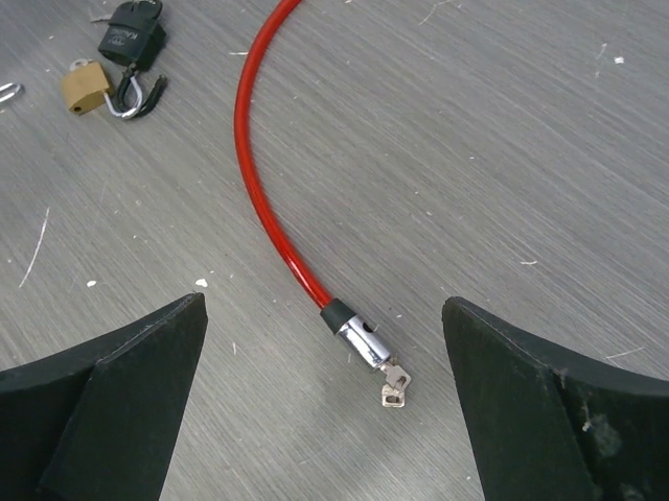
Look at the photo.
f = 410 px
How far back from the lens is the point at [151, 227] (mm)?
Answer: I'd say 379mm.
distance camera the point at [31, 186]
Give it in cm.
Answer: It's about 40.9cm away.
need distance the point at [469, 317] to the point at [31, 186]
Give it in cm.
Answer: Close to 45.4cm.
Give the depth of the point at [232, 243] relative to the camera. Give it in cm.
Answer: Maybe 36.4cm.
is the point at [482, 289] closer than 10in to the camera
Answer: Nope.
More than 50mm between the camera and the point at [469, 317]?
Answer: Yep.
